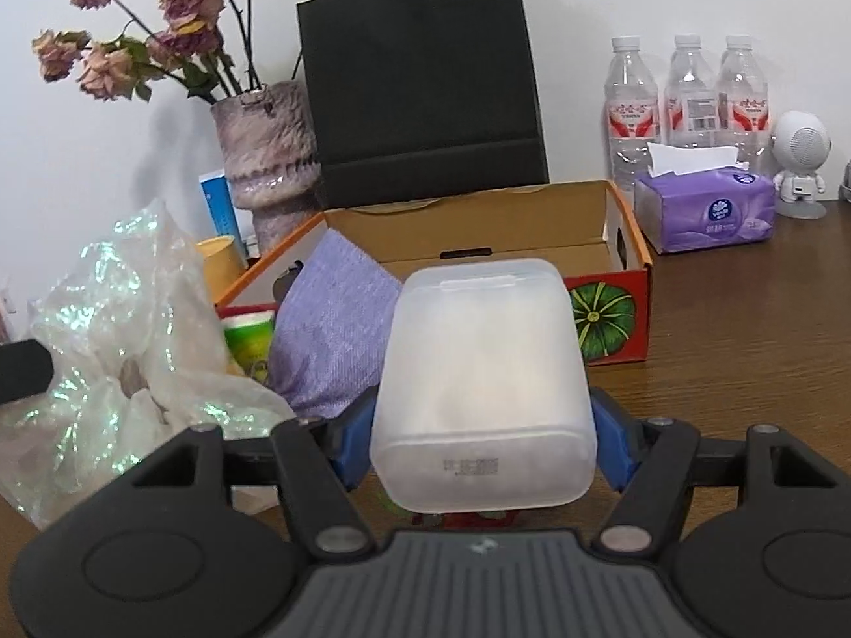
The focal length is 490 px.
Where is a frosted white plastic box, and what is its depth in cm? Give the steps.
Pixel: (485, 379)
Opposite edges: (378, 394), (587, 379)
Span in the image = √((587 − 378)² + (394 − 379)²) = 210 px
Actual span ≈ 5.4 cm
Depth = focal length × actual span / span in the image = 490 × 5.4 / 210 = 12.6 cm
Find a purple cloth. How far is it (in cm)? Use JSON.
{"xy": [339, 333], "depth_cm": 30.0}
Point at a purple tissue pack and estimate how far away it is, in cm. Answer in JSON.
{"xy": [707, 210], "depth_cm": 45.0}
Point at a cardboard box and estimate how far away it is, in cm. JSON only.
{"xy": [485, 222], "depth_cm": 52.5}
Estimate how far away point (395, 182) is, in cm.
52.8
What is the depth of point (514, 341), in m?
0.134
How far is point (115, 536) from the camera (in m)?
0.044
